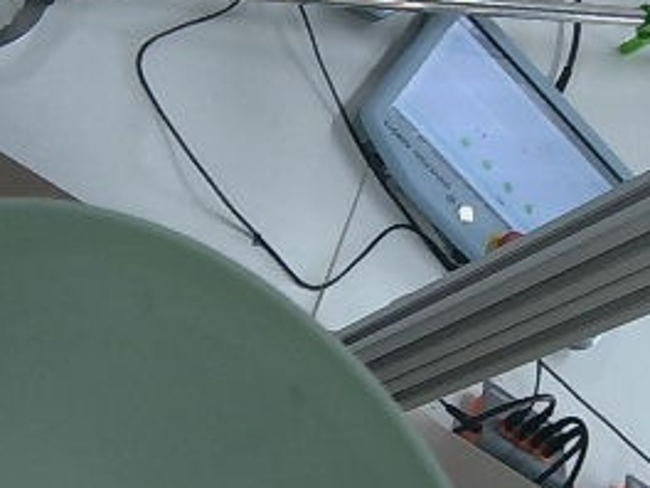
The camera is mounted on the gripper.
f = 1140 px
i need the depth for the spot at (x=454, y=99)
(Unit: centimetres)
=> 100.8 cm, roughly.
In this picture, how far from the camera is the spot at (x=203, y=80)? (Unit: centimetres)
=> 89.7 cm, roughly.
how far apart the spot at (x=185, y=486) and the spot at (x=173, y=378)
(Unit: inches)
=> The distance is about 0.8 in.
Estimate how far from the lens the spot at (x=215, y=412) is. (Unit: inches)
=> 8.3 in or so.
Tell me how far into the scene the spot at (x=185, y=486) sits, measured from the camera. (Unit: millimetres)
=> I'd estimate 214 mm.
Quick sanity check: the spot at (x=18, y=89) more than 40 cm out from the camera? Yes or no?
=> Yes
